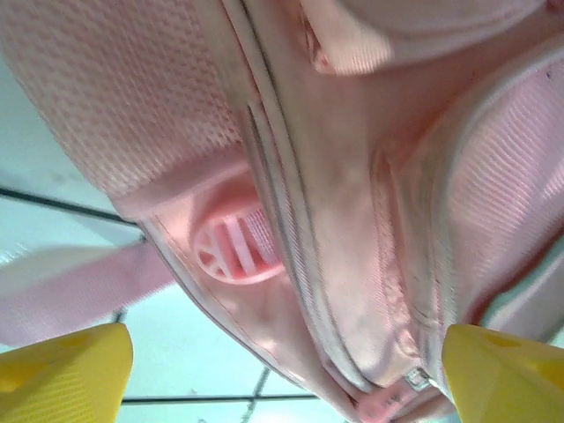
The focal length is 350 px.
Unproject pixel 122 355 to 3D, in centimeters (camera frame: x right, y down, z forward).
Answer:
(-4.1, 3.7, 8.9)

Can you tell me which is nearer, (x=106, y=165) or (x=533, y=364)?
(x=533, y=364)

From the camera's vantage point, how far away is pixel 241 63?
0.095 m

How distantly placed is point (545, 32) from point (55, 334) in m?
0.240

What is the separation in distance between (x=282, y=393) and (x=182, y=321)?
0.332ft

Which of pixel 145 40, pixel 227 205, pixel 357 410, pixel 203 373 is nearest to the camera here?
pixel 145 40

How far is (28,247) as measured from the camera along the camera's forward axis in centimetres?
14.5

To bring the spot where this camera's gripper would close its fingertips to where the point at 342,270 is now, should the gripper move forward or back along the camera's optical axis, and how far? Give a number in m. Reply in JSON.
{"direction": "forward", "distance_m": 0.037}

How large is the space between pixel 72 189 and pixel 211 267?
2.72 inches

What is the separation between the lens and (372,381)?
6.61 inches

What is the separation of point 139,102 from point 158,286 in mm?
105

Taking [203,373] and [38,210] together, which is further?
[203,373]

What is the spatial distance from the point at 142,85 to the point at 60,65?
0.77 inches

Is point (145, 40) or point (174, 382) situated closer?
point (145, 40)

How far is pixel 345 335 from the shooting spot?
5.67 inches

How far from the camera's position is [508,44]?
12.4cm

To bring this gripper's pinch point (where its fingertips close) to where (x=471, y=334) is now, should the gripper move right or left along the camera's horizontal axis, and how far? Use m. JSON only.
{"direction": "right", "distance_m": 0.044}

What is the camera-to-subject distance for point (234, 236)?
131 mm

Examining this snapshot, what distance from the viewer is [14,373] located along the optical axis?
7.1cm

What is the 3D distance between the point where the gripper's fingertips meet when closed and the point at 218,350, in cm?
12.6

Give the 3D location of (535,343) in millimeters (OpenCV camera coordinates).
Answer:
(58, 30, 79)

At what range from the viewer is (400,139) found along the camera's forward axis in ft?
0.395

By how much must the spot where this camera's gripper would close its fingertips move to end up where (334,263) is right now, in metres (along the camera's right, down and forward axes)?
(0.018, -0.016, 0.034)

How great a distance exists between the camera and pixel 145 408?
196mm

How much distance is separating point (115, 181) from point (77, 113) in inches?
0.81

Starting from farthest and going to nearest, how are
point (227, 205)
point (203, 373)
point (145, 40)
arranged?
1. point (203, 373)
2. point (227, 205)
3. point (145, 40)

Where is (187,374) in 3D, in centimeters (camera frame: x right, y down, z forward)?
(-5.4, 9.3, 20.1)
